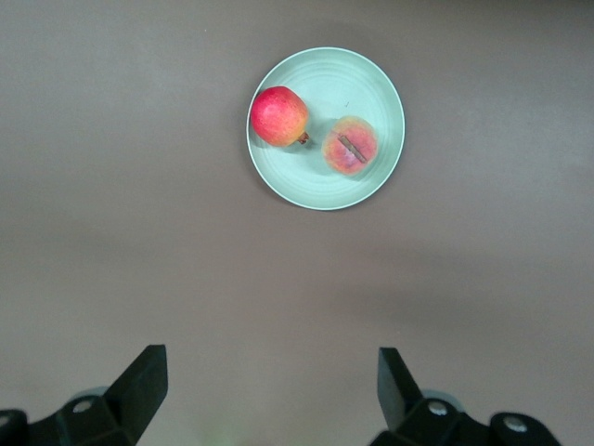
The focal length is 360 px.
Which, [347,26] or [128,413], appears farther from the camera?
[347,26]

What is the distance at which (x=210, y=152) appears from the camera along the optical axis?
1.784 feet

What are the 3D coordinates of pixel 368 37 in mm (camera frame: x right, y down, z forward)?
(99, -266, 508)

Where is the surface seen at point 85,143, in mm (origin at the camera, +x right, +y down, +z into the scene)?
(-324, -123, 541)

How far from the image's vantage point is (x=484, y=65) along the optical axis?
0.515 metres

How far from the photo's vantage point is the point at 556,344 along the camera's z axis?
2.003 ft

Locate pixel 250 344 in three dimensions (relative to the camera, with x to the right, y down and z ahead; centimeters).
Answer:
(-8.4, 20.5, 61.3)

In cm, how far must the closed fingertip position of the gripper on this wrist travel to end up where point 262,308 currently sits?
44.5

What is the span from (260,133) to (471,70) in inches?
12.59

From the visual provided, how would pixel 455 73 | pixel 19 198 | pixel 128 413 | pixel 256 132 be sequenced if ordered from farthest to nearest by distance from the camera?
pixel 19 198
pixel 455 73
pixel 256 132
pixel 128 413

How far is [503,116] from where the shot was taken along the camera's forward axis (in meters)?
0.530

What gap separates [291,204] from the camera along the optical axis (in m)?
0.560

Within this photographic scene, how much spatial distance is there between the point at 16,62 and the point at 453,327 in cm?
79.0

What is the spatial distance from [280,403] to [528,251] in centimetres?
49.4

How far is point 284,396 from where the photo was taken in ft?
2.086

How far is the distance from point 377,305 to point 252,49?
43.9 cm

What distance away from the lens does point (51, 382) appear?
24.76 inches

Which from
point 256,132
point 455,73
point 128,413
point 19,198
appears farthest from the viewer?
point 19,198

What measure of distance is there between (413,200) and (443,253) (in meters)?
0.101

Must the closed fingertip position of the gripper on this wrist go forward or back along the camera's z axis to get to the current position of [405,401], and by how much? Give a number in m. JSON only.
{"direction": "back", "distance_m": 0.051}

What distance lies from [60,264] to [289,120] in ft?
1.455

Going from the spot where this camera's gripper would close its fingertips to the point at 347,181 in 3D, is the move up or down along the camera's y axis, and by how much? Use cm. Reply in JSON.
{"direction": "up", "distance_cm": 12.4}

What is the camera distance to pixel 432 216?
0.563 meters

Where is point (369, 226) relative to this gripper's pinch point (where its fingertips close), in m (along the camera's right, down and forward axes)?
(0.122, -0.057, 0.403)

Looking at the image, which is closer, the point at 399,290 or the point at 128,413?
the point at 128,413

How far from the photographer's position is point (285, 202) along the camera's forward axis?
560 mm
